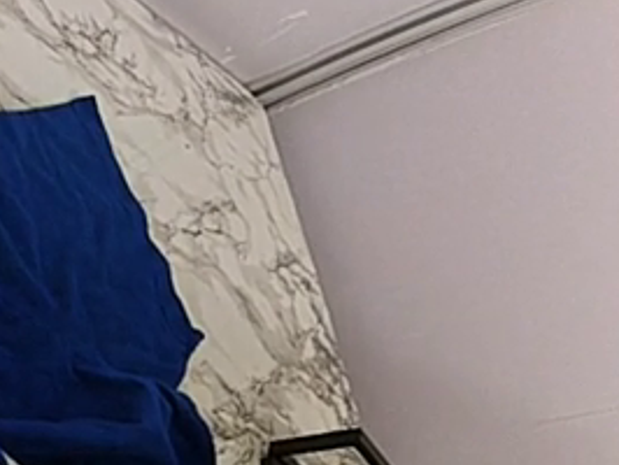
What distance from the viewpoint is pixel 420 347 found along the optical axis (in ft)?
2.671

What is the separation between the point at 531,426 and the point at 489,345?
0.094 metres

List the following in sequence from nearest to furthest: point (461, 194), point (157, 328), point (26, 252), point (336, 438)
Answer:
point (26, 252)
point (157, 328)
point (336, 438)
point (461, 194)

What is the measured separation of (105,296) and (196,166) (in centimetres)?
22.7

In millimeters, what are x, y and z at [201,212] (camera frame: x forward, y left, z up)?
(591, 81, 15)

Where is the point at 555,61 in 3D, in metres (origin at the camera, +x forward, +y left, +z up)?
(0.831, -0.269, 0.194)

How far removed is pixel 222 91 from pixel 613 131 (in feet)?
1.332

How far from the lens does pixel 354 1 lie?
813mm

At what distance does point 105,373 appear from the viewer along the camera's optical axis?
364 millimetres

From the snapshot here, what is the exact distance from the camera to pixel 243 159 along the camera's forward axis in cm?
74.3

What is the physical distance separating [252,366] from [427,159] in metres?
0.377

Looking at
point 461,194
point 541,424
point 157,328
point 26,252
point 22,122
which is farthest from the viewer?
point 461,194

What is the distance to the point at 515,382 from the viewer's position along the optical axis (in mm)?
772

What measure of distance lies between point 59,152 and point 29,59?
65 mm

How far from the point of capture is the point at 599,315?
75.8cm

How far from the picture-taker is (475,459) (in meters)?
0.768

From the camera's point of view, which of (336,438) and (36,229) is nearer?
(36,229)

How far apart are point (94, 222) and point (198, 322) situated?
0.118 m

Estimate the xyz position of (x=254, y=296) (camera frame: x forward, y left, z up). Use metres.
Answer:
(0.628, 0.044, -0.051)

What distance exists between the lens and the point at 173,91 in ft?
2.103

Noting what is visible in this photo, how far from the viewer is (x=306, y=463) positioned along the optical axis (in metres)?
0.564

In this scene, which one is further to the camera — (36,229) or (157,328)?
(157,328)

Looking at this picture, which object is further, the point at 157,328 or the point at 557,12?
the point at 557,12
